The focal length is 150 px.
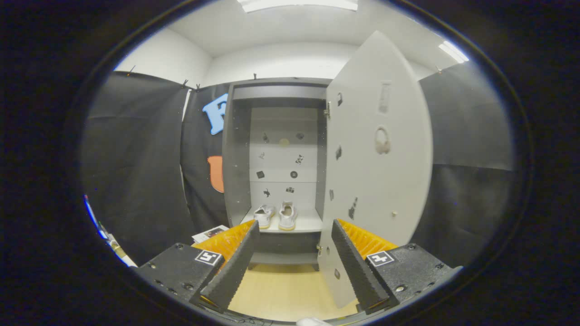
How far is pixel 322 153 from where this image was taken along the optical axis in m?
0.643

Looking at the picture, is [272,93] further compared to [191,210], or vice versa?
[191,210]

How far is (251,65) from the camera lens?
3.557 feet

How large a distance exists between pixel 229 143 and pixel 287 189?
408 millimetres

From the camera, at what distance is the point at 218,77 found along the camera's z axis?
1.102 metres

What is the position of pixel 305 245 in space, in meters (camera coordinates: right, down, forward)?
(0.059, 0.464, 0.692)

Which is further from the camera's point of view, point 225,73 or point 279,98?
point 225,73

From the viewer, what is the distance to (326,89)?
18.16 inches

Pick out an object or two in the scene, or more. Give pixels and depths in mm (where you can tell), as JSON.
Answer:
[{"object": "grey shoe cabinet", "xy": [239, 149], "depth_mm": 582}, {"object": "light wooden floor", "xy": [285, 290]}]

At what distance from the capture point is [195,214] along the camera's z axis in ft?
3.072

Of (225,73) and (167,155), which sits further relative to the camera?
(225,73)

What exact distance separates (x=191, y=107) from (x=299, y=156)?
3.300ft

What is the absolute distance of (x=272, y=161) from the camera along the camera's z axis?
0.745 metres

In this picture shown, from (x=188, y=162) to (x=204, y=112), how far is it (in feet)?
1.509

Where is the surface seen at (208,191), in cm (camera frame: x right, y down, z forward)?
(-61.9, 18.5, 93.5)

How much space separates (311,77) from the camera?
100.0 centimetres

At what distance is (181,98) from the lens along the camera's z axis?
82.1 centimetres

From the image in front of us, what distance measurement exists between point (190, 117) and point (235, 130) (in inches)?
30.79
